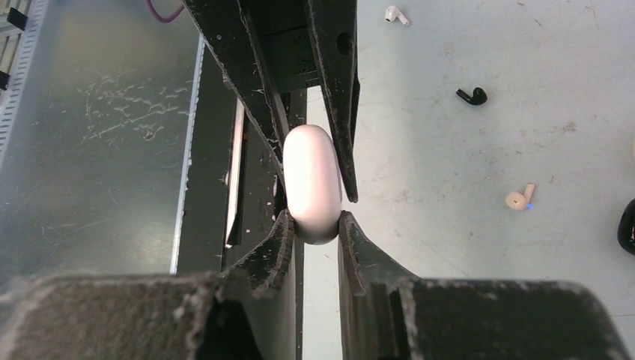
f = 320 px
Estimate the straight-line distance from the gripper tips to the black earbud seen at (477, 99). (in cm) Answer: 26.3
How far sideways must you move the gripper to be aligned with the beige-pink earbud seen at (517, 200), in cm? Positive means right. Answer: 18.1
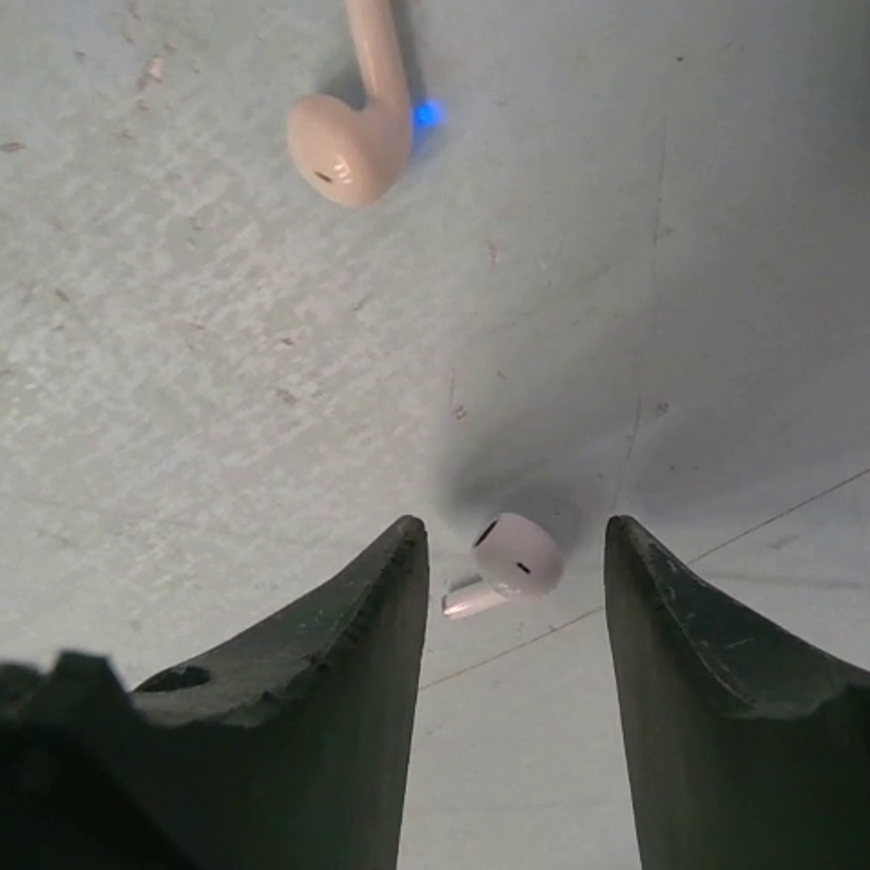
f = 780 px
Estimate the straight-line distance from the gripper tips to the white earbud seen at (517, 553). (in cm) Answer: 0.5
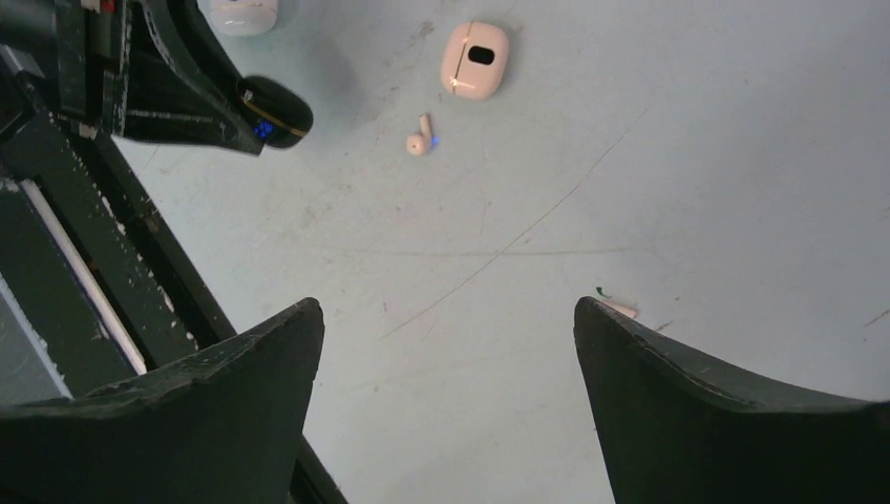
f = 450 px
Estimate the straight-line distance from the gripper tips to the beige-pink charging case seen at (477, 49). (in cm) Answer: 23.4
